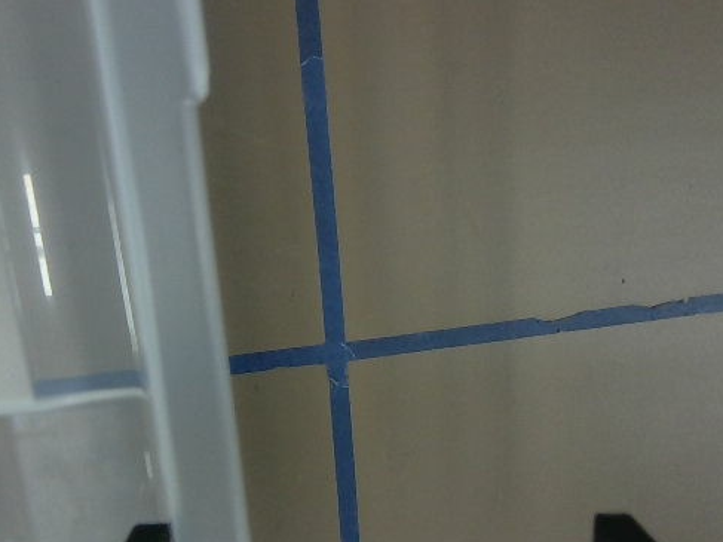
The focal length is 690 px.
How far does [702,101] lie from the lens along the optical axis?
0.342m

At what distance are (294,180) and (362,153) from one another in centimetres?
3.3

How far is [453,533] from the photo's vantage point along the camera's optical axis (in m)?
0.377

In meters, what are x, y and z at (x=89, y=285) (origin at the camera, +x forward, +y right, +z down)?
(0.306, -0.122, 0.007)

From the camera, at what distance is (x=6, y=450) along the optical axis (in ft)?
1.038

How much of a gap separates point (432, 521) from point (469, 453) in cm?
4.4

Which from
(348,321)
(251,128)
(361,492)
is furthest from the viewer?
(361,492)

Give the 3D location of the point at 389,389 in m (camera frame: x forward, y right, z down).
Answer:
(0.348, 0.014, 0.060)

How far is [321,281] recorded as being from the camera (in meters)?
0.327

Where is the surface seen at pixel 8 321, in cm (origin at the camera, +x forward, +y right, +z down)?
(30.2, -15.8, 2.3)

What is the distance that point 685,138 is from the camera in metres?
0.345

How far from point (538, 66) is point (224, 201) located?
6.12 inches

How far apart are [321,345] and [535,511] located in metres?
0.158

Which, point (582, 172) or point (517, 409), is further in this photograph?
point (517, 409)

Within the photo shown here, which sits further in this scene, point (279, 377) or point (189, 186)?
point (279, 377)

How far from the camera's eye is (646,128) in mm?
340

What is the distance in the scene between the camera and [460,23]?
310 mm

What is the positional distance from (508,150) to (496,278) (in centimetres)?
6.2

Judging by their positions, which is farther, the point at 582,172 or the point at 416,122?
the point at 582,172

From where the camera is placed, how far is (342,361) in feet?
1.112

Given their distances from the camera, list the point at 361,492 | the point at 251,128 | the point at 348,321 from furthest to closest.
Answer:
the point at 361,492 > the point at 348,321 > the point at 251,128

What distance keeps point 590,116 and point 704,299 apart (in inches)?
4.71

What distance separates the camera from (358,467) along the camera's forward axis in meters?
0.355
